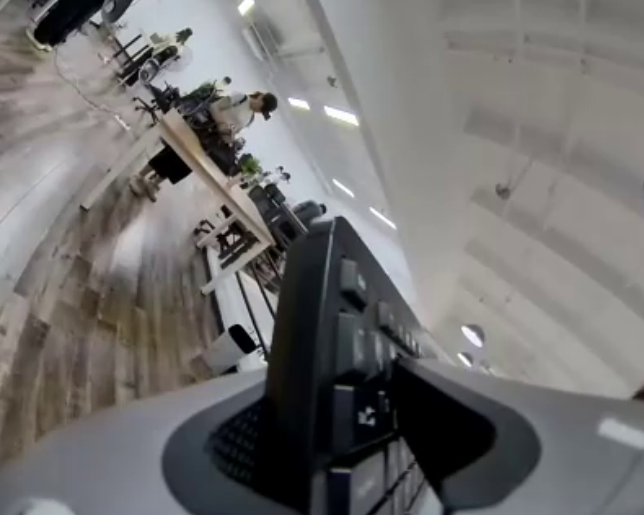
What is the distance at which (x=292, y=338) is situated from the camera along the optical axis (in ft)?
0.273

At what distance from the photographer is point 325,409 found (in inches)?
2.78

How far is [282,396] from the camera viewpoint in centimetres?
7.4

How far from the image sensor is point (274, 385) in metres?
0.078
